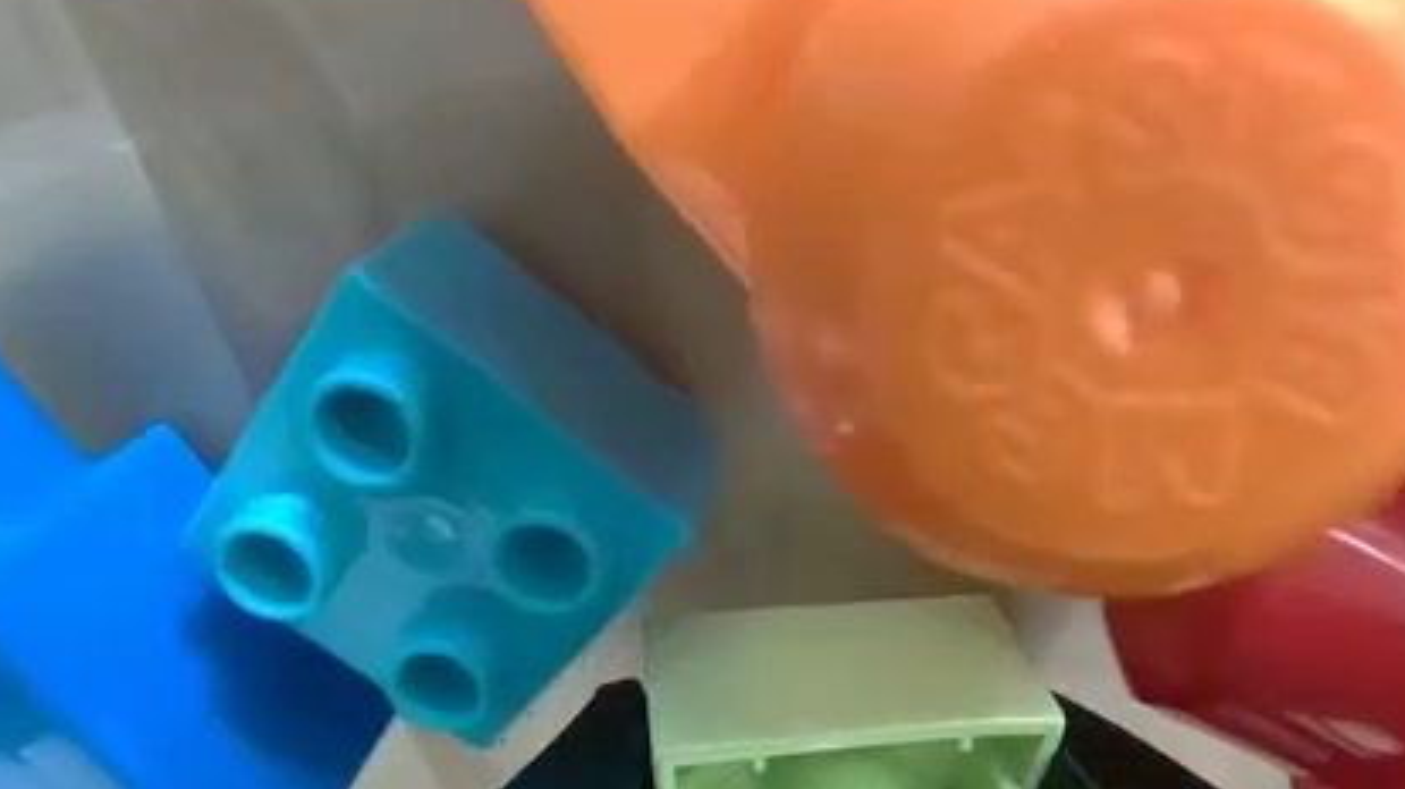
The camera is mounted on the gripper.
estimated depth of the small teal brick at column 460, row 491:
3.5 in.
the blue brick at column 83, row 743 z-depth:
3.6 in.
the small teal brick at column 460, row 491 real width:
1.2 in.
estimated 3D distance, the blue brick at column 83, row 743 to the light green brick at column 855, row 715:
2.5 in.
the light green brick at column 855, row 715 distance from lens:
3.5 in.
